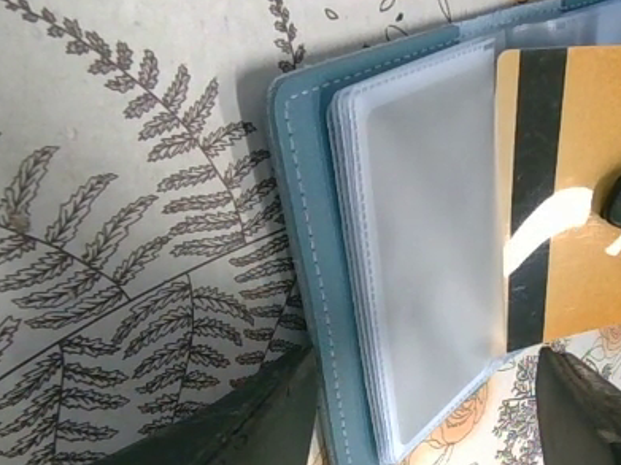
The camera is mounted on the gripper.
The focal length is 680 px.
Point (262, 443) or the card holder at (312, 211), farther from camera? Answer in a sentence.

Of the two, point (262, 443) and the card holder at (312, 211), the farther is the card holder at (312, 211).

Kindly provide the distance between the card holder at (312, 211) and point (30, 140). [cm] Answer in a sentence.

Measured point to point, the card holder at (312, 211) and point (30, 140) are 5.0 cm apart.

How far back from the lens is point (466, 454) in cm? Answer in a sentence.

From the viewpoint of this photo, point (466, 454) is 20.6 cm away.

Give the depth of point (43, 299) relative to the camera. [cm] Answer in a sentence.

The depth of point (43, 299) is 11.6 cm.

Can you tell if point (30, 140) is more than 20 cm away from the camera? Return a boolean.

false

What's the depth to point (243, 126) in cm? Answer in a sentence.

Seen from the camera, point (243, 126) lies at a depth of 13.3 cm.

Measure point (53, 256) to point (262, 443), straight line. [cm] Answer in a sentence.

The Euclidean distance from point (53, 256) to point (262, 443) measures 4.5 cm.

